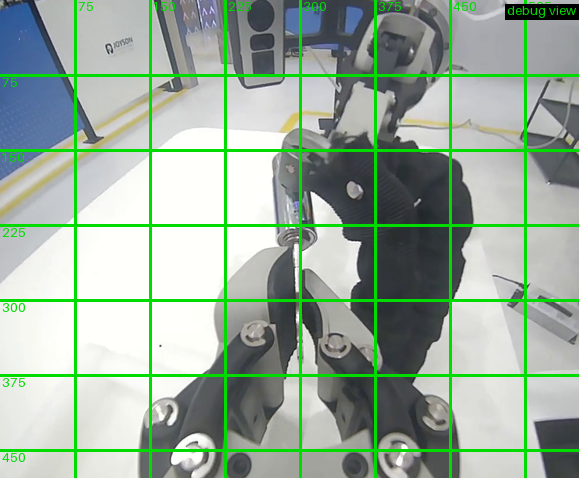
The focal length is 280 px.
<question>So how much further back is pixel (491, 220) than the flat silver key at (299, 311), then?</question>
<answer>1.435 meters.</answer>
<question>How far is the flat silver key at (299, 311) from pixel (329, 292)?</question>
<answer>0.016 meters.</answer>
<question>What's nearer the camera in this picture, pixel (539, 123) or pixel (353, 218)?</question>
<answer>Pixel (353, 218).</answer>
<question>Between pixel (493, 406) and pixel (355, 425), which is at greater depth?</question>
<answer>Pixel (493, 406).</answer>
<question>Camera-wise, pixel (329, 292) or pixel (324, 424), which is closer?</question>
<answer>Pixel (329, 292).</answer>
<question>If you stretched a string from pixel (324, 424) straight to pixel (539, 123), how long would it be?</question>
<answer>3.312 meters.</answer>
